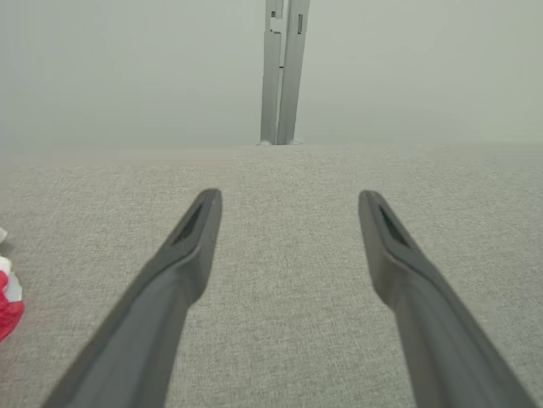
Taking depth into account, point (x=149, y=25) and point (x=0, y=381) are 59.4 cm apart.
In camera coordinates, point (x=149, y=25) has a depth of 59.5 cm.
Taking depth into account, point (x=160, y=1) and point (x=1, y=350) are 58.6 cm apart.
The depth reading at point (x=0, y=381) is 18.1 cm.
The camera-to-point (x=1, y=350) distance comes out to 19.4 cm.
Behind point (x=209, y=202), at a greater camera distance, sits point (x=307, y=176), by 27.0 cm.
